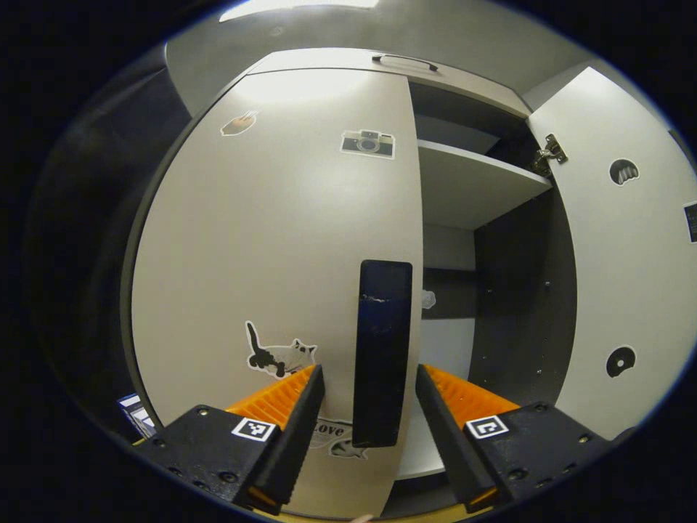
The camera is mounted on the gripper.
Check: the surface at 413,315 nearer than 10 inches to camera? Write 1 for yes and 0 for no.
1
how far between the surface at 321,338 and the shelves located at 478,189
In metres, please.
0.277 metres
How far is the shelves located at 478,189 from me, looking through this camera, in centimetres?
26.1 centimetres
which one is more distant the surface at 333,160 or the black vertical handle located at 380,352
The surface at 333,160
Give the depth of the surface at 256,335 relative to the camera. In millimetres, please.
146 millimetres
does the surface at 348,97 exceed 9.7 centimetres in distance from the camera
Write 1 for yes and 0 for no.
1
